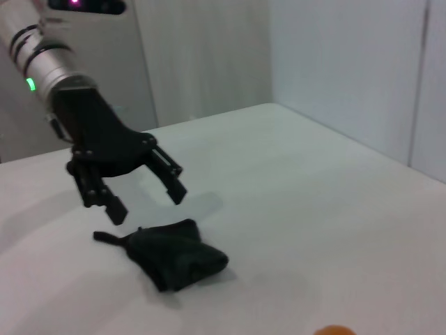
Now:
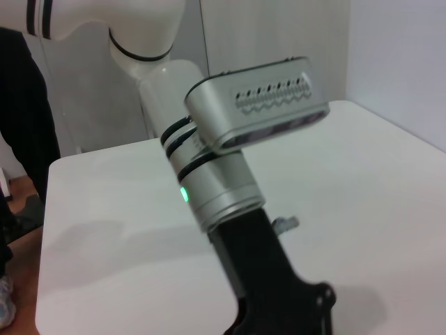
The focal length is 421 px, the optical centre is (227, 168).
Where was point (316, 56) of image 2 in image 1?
[247, 65]
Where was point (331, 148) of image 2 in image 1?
[260, 143]
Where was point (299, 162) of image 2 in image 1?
[231, 157]
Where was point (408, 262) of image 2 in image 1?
[324, 233]
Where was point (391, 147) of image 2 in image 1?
[314, 140]
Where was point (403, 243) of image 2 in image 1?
[321, 217]
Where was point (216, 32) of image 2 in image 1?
[155, 48]
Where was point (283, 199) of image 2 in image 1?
[216, 189]
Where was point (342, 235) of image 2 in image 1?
[268, 215]
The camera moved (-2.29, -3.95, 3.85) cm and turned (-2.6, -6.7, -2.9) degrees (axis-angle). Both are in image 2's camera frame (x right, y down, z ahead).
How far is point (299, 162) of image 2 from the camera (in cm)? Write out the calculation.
In image 1: (231, 157)
Lens distortion: small
With the camera's turn undone = (231, 157) rotated by (2.6, 6.7, 2.9) degrees = (282, 139)
Parallax in y = 139 − 162 = -23 px
Pixels from centre = 139 − 168 = -29 px
Depth = (focal length × move down − pixels from centre × move ahead) / parallax = (421 × (-3.95) − (-29) × 3.85) / (-23) = (-1662.95 − (-111.65)) / (-23) = -1551.3 / (-23) = 67.4 cm
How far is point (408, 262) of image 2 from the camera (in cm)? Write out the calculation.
In image 1: (324, 233)
Lens distortion: small
With the camera's turn undone = (324, 233) rotated by (2.6, 6.7, 2.9) degrees = (374, 222)
Parallax in y = 222 − 262 = -40 px
Pixels from centre = 222 − 168 = 54 px
Depth = (focal length × move down − pixels from centre × move ahead) / parallax = (421 × (-3.95) − 54 × 3.85) / (-40) = (-1662.95 − 207.9) / (-40) = -1870.85 / (-40) = 46.8 cm
